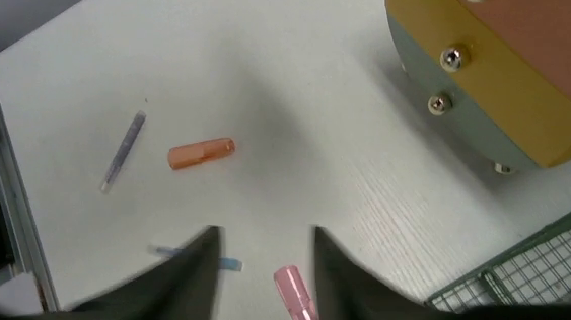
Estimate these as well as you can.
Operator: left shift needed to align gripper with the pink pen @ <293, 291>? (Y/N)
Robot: N
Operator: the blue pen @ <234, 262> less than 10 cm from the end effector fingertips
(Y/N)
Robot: N
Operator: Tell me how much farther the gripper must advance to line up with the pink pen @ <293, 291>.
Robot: Approximately 9.9 cm.
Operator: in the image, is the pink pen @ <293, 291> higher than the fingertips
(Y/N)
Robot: N.
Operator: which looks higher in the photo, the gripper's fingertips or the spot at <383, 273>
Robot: The gripper's fingertips.
